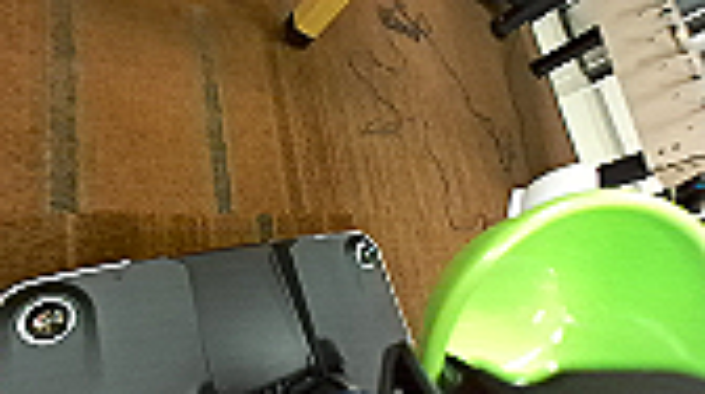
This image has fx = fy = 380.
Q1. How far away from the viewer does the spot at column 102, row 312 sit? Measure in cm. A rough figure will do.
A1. about 47 cm

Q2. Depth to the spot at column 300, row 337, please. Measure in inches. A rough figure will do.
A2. about 26 in

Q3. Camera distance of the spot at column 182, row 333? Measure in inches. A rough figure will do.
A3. about 21 in

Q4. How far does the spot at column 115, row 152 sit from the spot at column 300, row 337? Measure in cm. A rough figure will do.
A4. about 56 cm

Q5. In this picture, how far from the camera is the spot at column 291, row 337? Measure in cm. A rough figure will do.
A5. about 65 cm

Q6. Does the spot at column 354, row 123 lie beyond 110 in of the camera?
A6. no

